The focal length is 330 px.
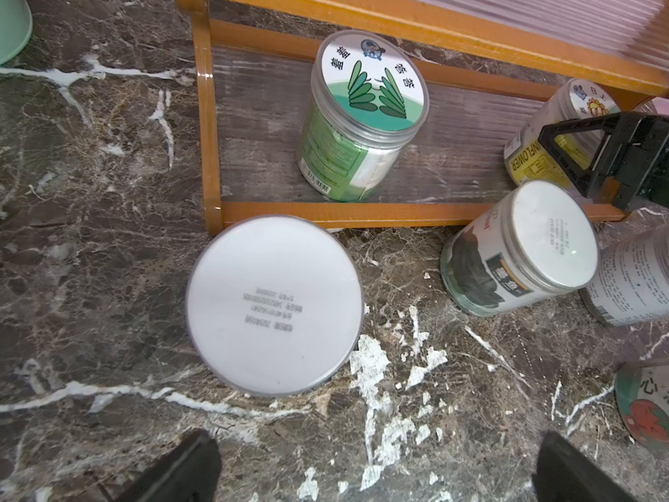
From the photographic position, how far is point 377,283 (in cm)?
28.9

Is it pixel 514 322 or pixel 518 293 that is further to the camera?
pixel 514 322

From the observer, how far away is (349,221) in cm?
27.8

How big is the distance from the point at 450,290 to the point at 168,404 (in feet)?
0.770

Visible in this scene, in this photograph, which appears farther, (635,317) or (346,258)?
(635,317)

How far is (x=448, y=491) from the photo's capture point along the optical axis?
0.243 m

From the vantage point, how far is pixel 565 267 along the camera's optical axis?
219mm

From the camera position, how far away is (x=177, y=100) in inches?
11.96

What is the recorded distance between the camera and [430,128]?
1.193ft

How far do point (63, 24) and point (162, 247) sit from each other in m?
0.197

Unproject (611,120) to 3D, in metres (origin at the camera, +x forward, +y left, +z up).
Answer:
(0.244, -0.225, 0.099)

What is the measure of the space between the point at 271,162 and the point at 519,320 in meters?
0.280

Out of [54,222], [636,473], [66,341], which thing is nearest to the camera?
[66,341]

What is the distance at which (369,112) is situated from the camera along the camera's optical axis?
0.215 m

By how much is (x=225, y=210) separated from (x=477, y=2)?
8.26 inches

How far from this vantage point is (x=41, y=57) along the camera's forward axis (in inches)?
11.26

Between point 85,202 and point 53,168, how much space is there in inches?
1.24

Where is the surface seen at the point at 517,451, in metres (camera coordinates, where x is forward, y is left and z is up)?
(0.267, -0.162, -0.165)

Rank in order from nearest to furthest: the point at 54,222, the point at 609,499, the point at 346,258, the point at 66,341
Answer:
the point at 609,499
the point at 346,258
the point at 66,341
the point at 54,222

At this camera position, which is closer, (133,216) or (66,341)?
(66,341)

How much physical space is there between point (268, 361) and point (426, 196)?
0.238 meters

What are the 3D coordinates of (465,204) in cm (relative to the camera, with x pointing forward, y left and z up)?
(32.0, -13.3, 4.4)

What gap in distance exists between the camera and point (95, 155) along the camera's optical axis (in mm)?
270
